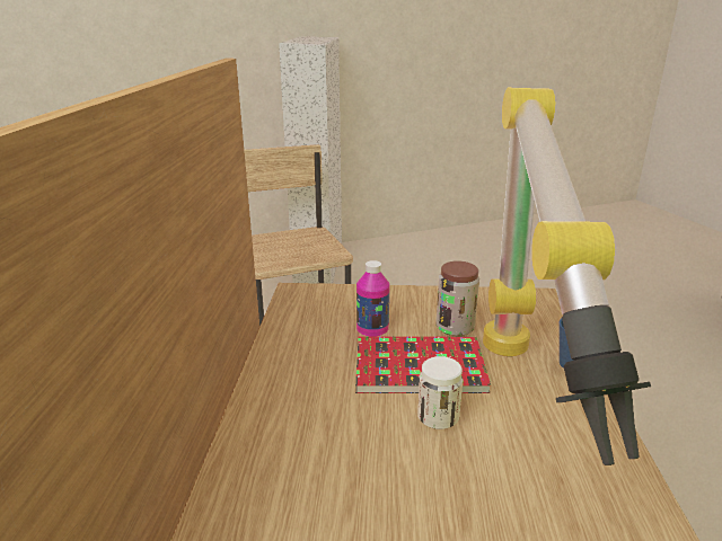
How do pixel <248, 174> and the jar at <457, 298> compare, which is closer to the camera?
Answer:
jar at <457, 298>
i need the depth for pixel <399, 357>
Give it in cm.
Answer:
101.7
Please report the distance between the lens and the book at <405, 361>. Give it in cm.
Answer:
100.7
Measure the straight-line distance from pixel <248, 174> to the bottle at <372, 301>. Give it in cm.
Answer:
155.8
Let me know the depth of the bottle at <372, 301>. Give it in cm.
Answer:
108.0
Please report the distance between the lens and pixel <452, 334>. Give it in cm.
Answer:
110.4
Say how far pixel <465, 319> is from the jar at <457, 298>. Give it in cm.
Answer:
5.2
